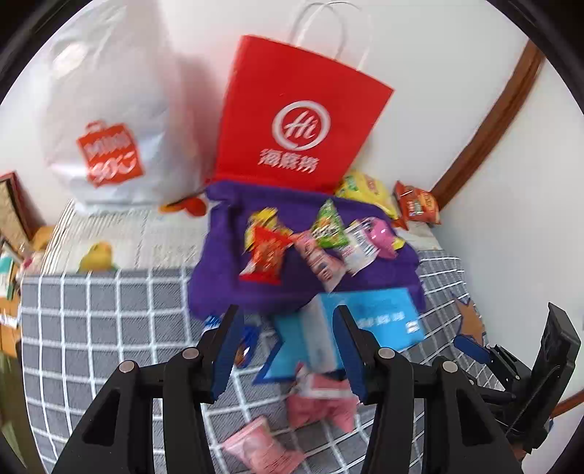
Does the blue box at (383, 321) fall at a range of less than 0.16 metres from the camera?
No.
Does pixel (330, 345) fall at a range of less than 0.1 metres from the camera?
No.
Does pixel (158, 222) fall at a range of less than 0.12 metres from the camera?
No.
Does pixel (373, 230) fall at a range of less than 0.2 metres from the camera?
No.
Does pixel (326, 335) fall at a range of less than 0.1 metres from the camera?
No.
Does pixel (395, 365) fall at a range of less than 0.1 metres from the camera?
Yes.
